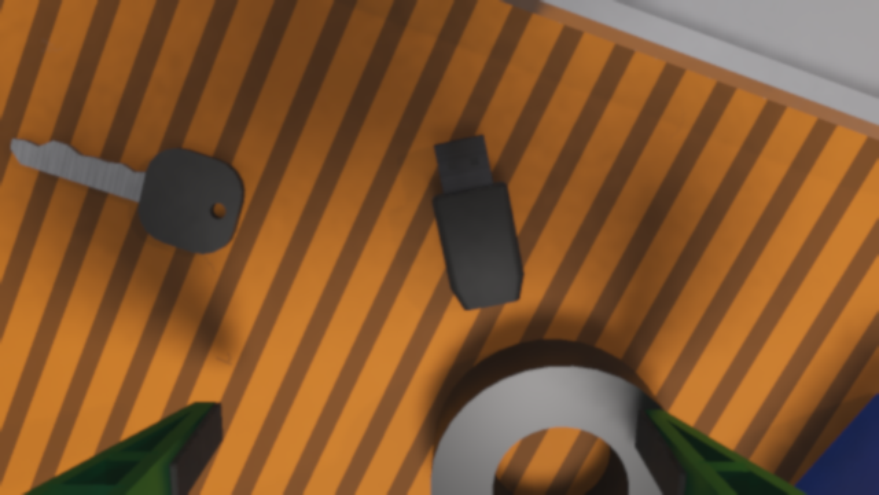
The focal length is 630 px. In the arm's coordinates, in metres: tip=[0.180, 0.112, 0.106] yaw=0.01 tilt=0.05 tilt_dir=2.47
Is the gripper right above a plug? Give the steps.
Plug: at (475, 227)
Spot straight below the gripper: (434, 384)
Offset right in the image ≈ 0.009 m
Offset up in the image ≈ 0.044 m
Image right, in the arm's axes = (cos(yaw), sin(yaw)) = (cos(0.01), sin(0.01)) = (1.000, 0.010)
Image up, in the arm's axes = (-sin(yaw), cos(yaw)) = (-0.010, 1.000)
Move = offset right × image right + offset up × image up = 0.009 × (1.000, 0.010) + 0.044 × (-0.010, 1.000) = (0.009, 0.044) m
Goal = tip + move = (0.180, 0.112) + (0.009, 0.044) = (0.189, 0.156) m
Distance to move = √(0.009² + 0.044²) = 0.045 m
Lined up (within 0.02 m)? 0.045 ≥ 0.02, so no
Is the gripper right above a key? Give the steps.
Key: at (158, 191)
Spot straight below the gripper: (434, 384)
Offset right in the image ≈ -0.068 m
Offset up in the image ≈ 0.050 m
Image right, in the arm's axes = (cos(yaw), sin(yaw)) = (cos(0.01), sin(0.01)) = (1.000, 0.010)
Image up, in the arm's axes = (-sin(yaw), cos(yaw)) = (-0.010, 1.000)
Move = offset right × image right + offset up × image up = -0.068 × (1.000, 0.010) + 0.050 × (-0.010, 1.000) = (-0.069, 0.049) m
Goal = tip + move = (0.180, 0.112) + (-0.069, 0.049) = (0.111, 0.161) m
Distance to move = √((-0.069)² + 0.049²) = 0.085 m
Lined up (within 0.02 m)? 0.085 ≥ 0.02, so no
